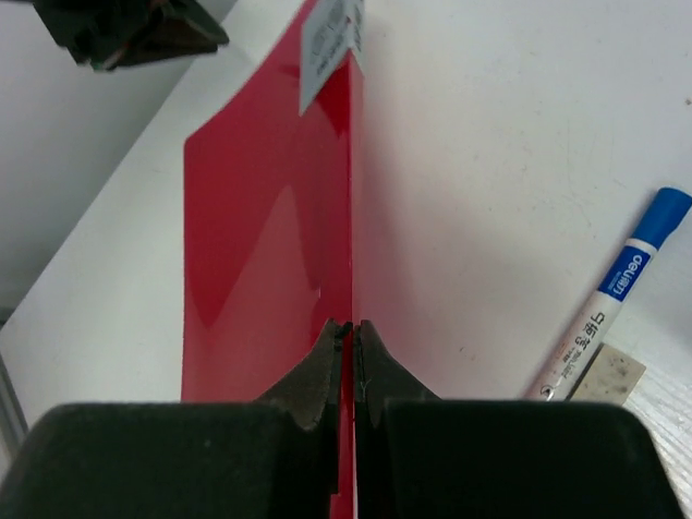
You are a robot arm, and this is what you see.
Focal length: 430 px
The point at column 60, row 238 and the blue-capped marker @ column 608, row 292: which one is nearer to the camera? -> The blue-capped marker @ column 608, row 292.
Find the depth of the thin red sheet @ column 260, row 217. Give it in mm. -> Around 257 mm.
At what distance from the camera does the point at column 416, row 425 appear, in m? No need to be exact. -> Around 0.03 m.
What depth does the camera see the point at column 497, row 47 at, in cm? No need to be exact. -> Around 28 cm.
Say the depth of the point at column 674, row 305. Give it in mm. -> Around 211 mm.
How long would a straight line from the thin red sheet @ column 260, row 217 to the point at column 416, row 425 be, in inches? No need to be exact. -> Around 9 in.
